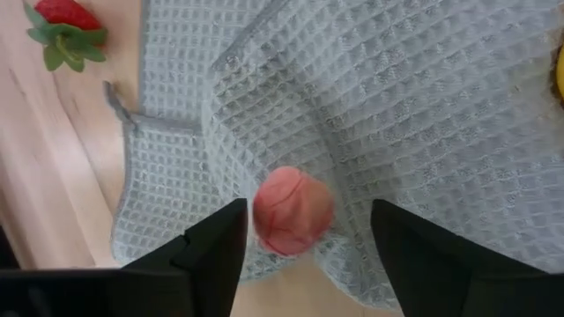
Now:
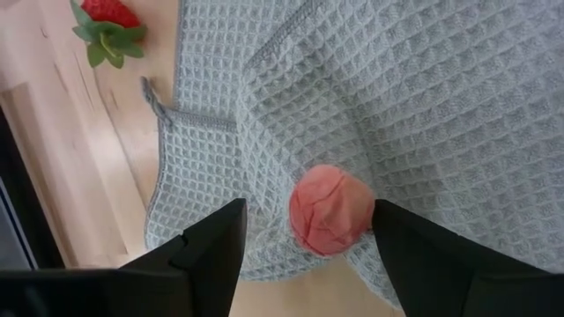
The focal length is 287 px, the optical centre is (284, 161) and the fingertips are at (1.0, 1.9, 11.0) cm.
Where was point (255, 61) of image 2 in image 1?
[219, 64]
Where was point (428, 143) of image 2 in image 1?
[386, 143]
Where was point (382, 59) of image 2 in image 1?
[340, 62]
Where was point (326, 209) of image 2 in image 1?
[285, 210]
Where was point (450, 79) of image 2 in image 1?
[403, 81]
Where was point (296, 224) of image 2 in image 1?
[259, 225]
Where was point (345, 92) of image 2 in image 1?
[308, 94]
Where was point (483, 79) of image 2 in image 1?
[432, 81]
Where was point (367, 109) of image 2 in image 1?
[329, 111]
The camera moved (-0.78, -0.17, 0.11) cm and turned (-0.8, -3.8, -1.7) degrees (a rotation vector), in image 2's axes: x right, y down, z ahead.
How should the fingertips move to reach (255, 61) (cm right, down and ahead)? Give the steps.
Match in image 1: (219, 64)
Lens distortion: small
Corrected for the turn = (219, 64) rotated by (0.8, 3.8, 1.7) degrees = (241, 59)
Parallax in x = 241 − 255 = -14 px
Pixels from centre = 241 − 284 = -43 px
Depth = (focal length × move right − pixels from centre × move ahead) / parallax = (287 × (-0.78) − (-43) × 0.11) / (-14) = (-223.86 − (-4.73)) / (-14) = -219.13 / (-14) = 15.7 cm
Right of the camera = (x − centre x) × depth / focal length = (255 − 284) × 15.7 / 287 = -1.6 cm
Down from the camera = (y − centre y) × depth / focal length = (61 − 161) × 15.7 / 287 = -5.5 cm
From the fingertips = (right, down, depth) − fingertips = (-1.6, -5.5, 15.7) − (1.0, 1.9, 11.0) = (-2.6, -7.4, 4.7) cm
Between the fingers? no
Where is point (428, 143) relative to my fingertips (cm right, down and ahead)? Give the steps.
Match in image 1: (386, 143)
Lens distortion: small, but the point shifts too little to triangulate reliably
Depth by eye ≈ 12.2 cm
Right of the camera = (x − centre x) × depth / focal length = (428 − 284) × 12.2 / 287 = 6.1 cm
Down from the camera = (y − centre y) × depth / focal length = (143 − 161) × 12.2 / 287 = -0.8 cm
From the fingertips = (right, down, depth) − fingertips = (6.1, -0.8, 12.2) − (1.0, 1.9, 11.0) = (5.1, -2.7, 1.2) cm
Between the fingers? no
